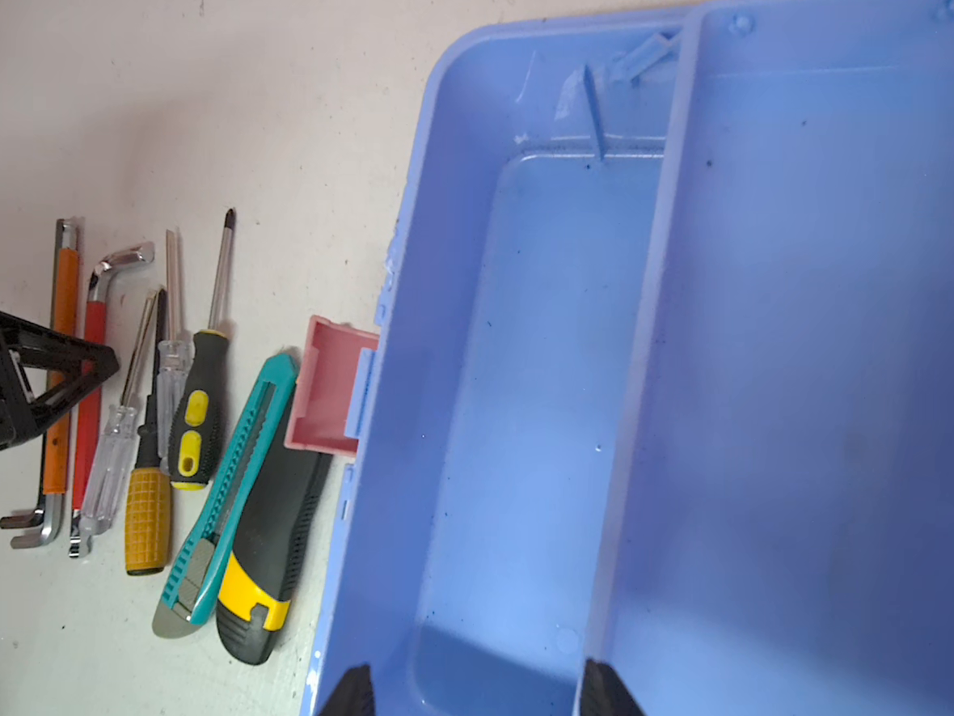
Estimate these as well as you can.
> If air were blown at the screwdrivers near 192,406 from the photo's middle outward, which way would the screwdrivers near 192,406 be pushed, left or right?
left
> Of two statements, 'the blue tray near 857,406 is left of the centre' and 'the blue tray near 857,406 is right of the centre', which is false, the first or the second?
the first
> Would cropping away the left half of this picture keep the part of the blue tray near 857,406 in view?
yes
